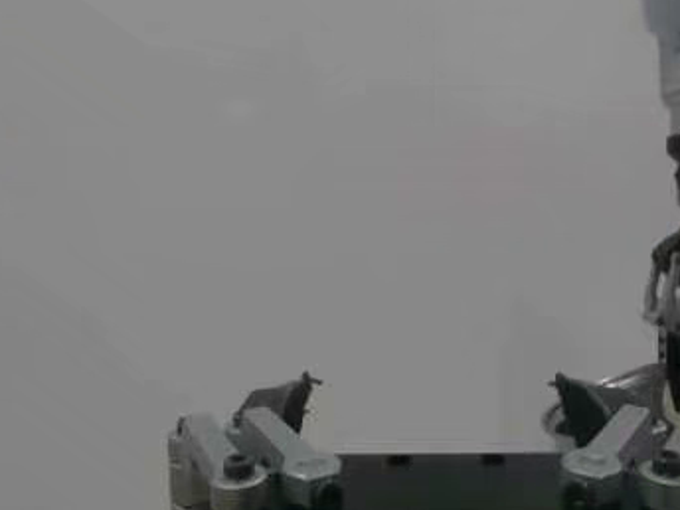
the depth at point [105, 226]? 62.0 cm, roughly.
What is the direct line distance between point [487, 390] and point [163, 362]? ~32.0 cm
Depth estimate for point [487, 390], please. Around 66.0 cm.
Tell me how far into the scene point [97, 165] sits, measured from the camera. Maybe 61.6 cm.
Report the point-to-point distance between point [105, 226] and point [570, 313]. Estimated: 47.0 cm.
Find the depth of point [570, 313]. Around 67.2 cm.
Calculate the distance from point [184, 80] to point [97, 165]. 11.1 cm
